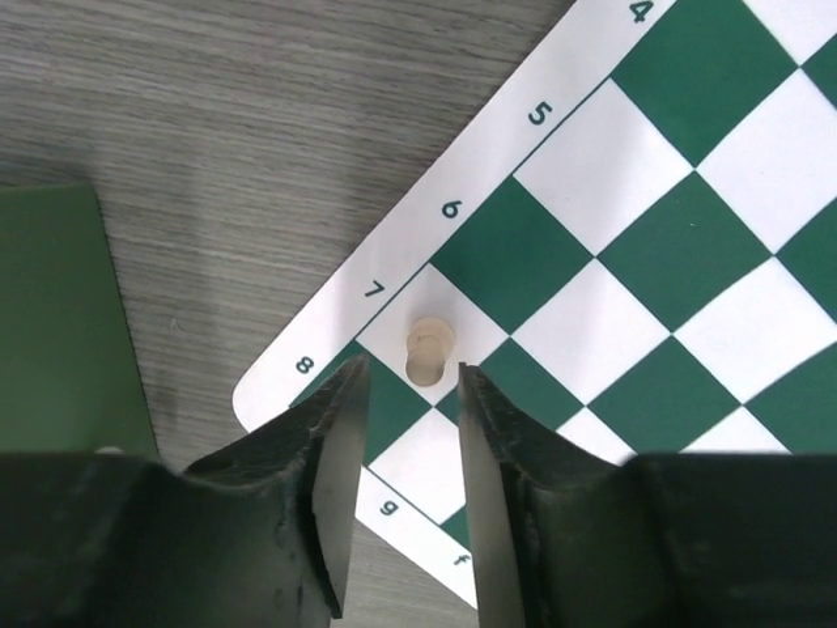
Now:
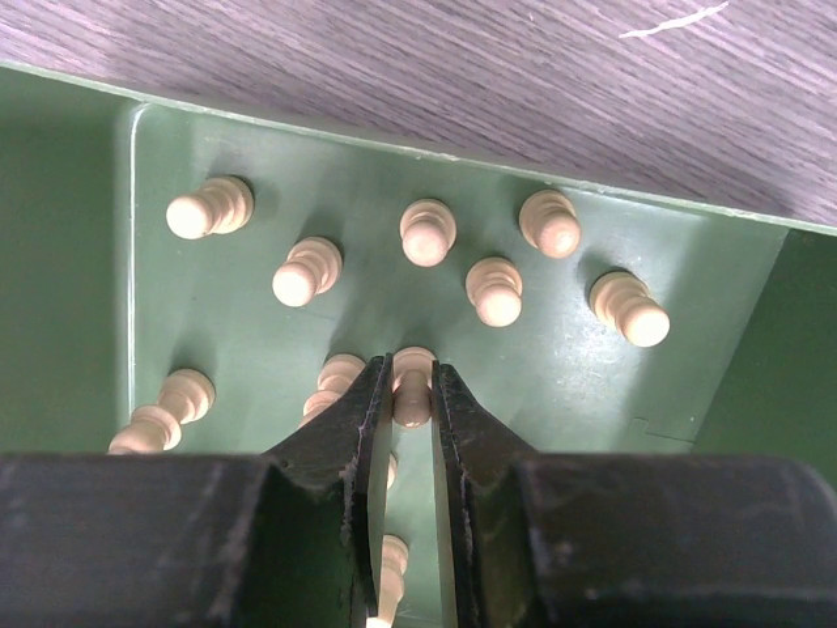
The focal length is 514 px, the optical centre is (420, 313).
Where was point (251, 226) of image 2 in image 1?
out of view
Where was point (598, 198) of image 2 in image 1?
out of view
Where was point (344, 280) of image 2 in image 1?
out of view
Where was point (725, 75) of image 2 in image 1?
out of view
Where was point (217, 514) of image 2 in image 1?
on the gripper
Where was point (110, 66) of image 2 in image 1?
out of view
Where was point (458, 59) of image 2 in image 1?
out of view
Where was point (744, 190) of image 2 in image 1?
[42, 171]
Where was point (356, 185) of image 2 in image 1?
out of view
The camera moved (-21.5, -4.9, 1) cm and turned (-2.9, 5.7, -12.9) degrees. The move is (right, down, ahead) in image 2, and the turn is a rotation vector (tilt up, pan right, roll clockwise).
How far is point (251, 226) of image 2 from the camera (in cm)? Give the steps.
Match in image 1: out of view, so can't triangulate
Depth ≈ 15.1 cm
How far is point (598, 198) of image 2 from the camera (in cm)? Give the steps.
Match in image 1: out of view, so can't triangulate
Depth ≈ 14.2 cm
